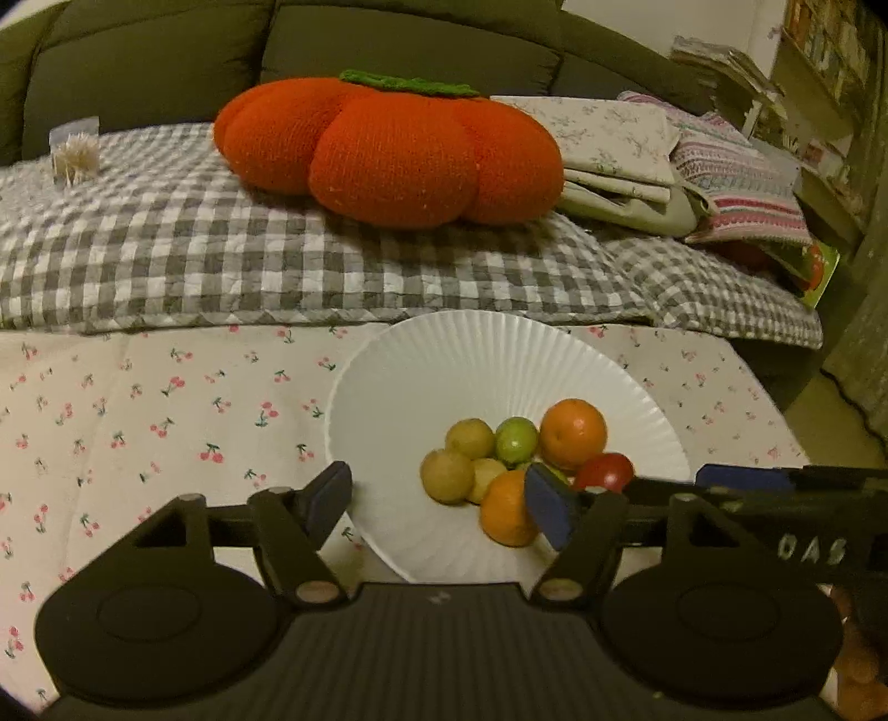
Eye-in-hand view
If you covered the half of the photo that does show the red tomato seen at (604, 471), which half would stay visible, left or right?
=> Left.
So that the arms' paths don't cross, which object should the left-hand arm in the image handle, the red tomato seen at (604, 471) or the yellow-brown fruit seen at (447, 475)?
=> The yellow-brown fruit.
